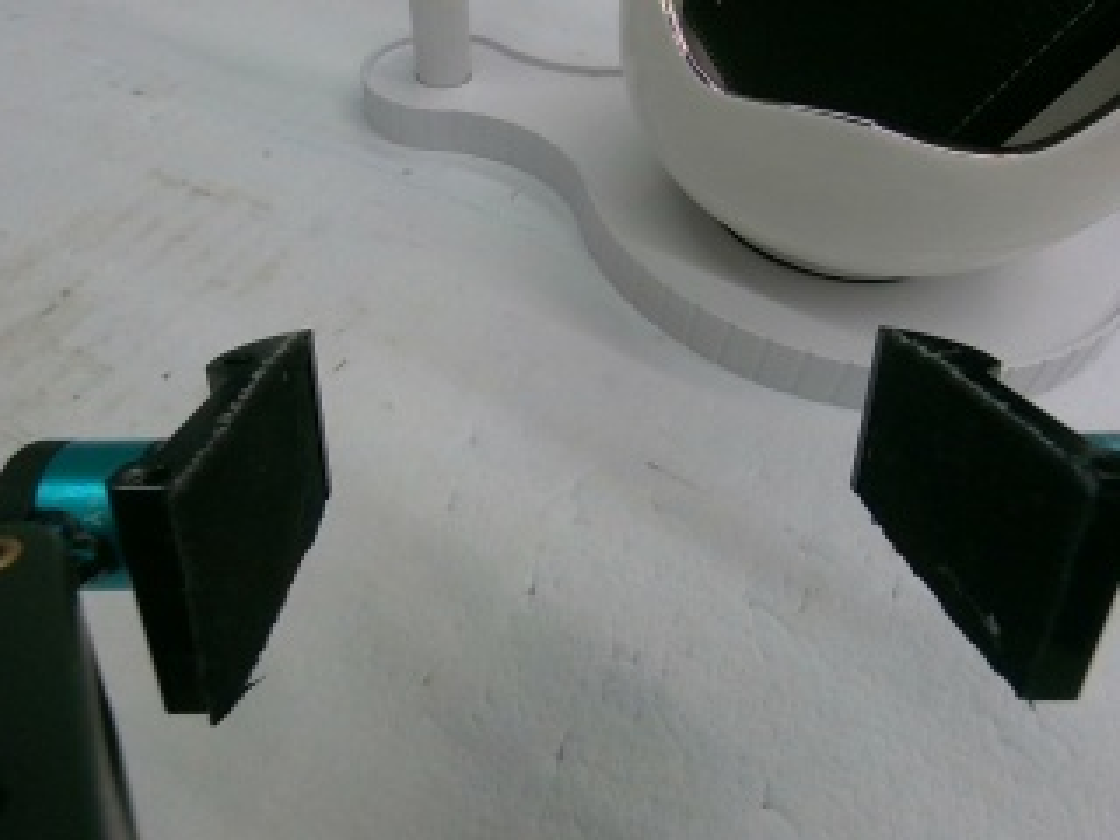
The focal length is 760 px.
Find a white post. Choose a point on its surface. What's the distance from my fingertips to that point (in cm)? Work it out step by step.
Where the fingertips would meet: at (591, 463), depth ≈ 11.2 cm
White post: at (435, 54), depth ≈ 25.7 cm
Forward = object depth − fingertip depth = 25.7 − 11.2 = 14.5 cm
Right of the fingertips ≈ -4.1 cm
Down from the fingertips ≈ -13.0 cm
Straight-line distance = √(forward² + right² + down²) = √(14.5² + (-4.1)² + (-13.0)²) = 19.9 cm
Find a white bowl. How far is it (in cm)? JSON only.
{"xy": [873, 204], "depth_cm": 15.7}
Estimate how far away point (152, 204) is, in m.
0.240
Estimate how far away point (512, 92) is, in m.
0.261
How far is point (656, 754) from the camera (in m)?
0.140
